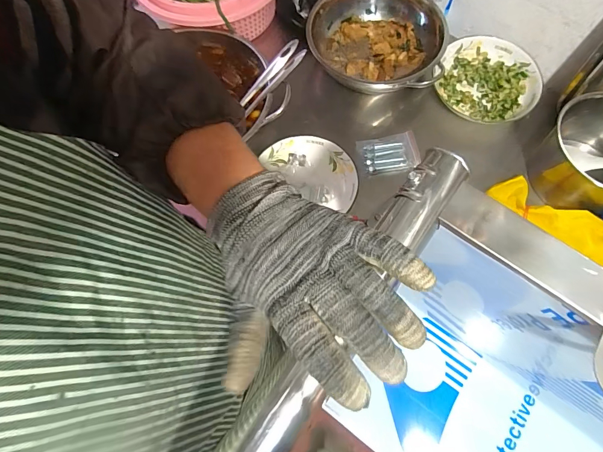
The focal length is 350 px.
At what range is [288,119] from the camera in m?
0.700

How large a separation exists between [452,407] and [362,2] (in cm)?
73.7

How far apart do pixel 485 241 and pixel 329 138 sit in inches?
17.09

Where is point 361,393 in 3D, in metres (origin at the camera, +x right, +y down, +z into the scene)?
(0.032, 0.086, 0.188)

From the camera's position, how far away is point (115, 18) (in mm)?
277

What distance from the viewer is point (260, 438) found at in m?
0.207

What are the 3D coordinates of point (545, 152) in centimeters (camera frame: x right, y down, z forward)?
(41.9, -12.6, 55.7)

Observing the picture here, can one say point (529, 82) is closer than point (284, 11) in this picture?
Yes

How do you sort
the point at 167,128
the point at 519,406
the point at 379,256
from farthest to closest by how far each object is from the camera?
the point at 519,406, the point at 167,128, the point at 379,256

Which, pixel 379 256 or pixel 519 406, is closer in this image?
pixel 379 256

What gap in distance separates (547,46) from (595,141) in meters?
0.202

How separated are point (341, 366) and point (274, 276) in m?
0.063

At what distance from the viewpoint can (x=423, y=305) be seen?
48.8 cm

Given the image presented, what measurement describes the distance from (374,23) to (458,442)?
2.505 ft

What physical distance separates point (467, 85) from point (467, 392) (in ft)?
1.765

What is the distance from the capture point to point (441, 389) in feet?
1.507

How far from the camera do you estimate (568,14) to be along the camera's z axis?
1.763 ft

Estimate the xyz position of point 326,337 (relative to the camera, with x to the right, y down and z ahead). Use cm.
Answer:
(1.5, 6.0, 19.7)

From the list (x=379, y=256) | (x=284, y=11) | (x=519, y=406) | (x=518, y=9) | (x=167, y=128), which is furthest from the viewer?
(x=284, y=11)

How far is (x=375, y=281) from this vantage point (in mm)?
203

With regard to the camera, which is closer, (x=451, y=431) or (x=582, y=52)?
(x=451, y=431)

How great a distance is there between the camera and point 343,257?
0.689 feet

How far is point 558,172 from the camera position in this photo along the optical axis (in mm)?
529
